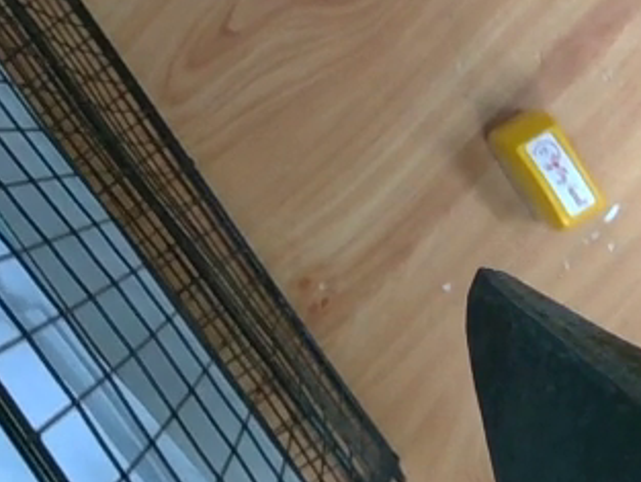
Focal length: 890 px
Q: Compute the depth of the point at column 422, row 146 in camera coordinates. Answer in millimetres.
A: About 364 mm
Q: Compute the depth of the point at column 236, row 140 in camera coordinates. Answer in millimetres.
A: About 367 mm
Q: Compute the depth of the point at column 117, row 130 in camera coordinates. Answer in millimetres.
A: About 365 mm
Q: Compute the depth of the point at column 453, row 296 in camera coordinates. Answer in millimetres.
A: About 373 mm
Q: Compute the depth of the point at column 330, row 323 in camera coordinates. Answer in millimetres.
A: About 377 mm
Q: Compute the depth of the point at column 97, row 466 in camera coordinates. Answer in millimetres.
A: About 139 mm
Q: Estimate the distance from the camera to the point at column 265, row 103. Answer in millimetres.
A: About 364 mm
Q: How much is the distance from the point at column 330, row 323 to the point at column 236, row 140? Answer in millimetres.
A: About 86 mm
